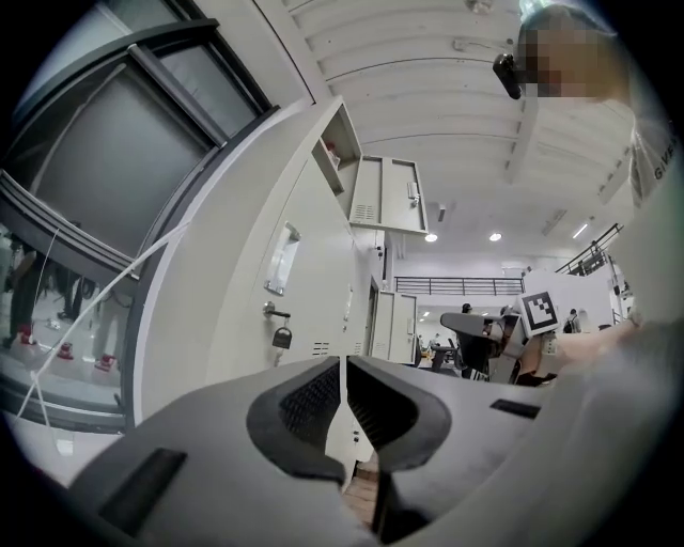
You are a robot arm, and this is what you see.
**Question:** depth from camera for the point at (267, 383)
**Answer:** It's 2.5 in away.

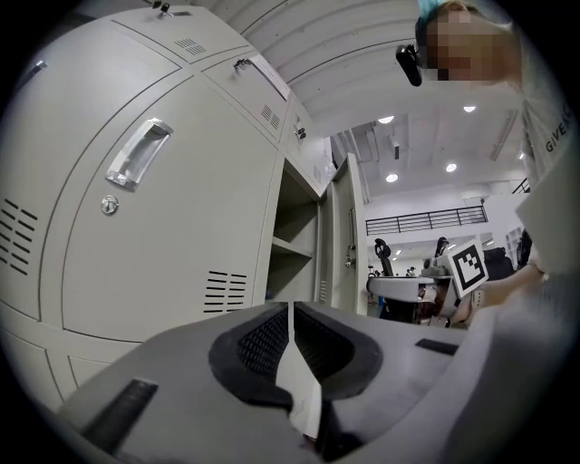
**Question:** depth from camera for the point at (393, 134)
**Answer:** It's 127.9 in away.

